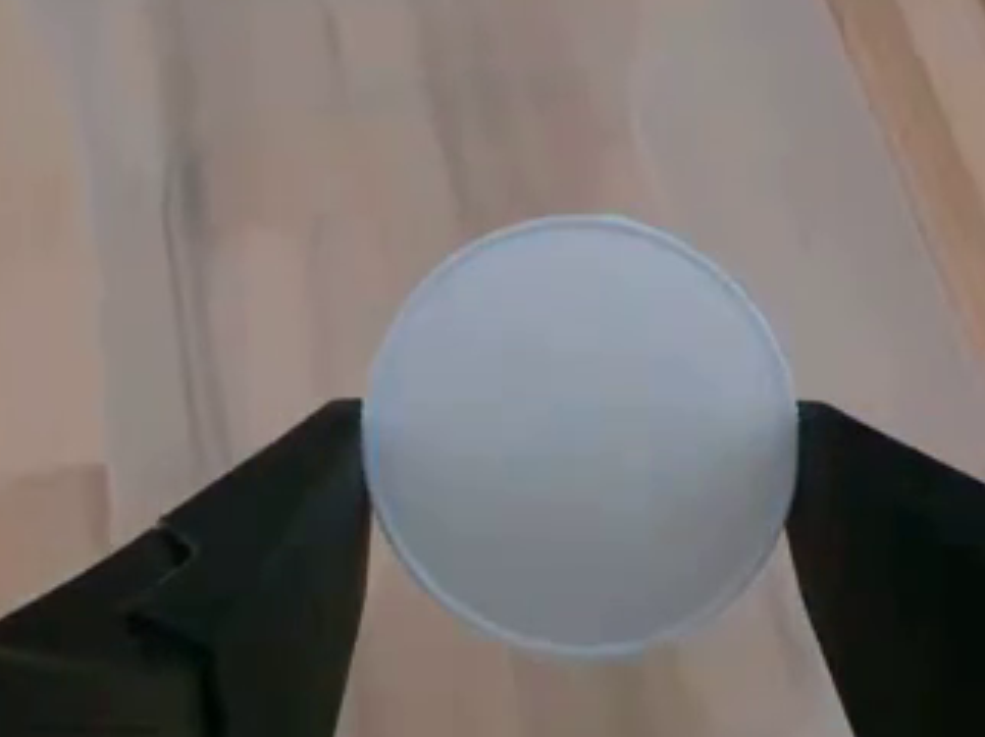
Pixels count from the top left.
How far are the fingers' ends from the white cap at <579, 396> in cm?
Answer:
about 0.9 cm
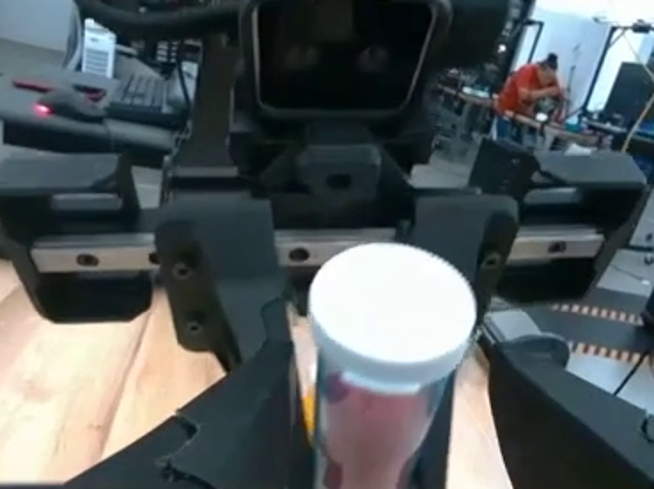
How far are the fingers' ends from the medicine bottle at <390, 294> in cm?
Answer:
about 2.2 cm
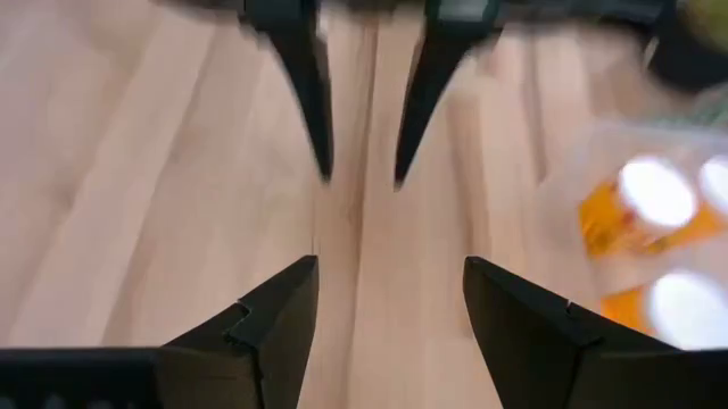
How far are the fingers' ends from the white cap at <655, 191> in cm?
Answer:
about 19.3 cm
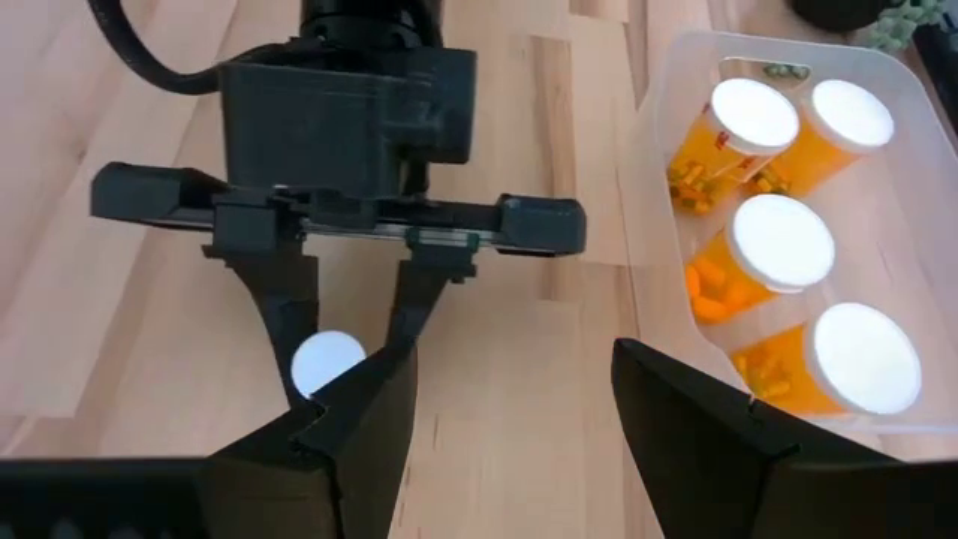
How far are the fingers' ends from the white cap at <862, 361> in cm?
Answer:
about 16.5 cm
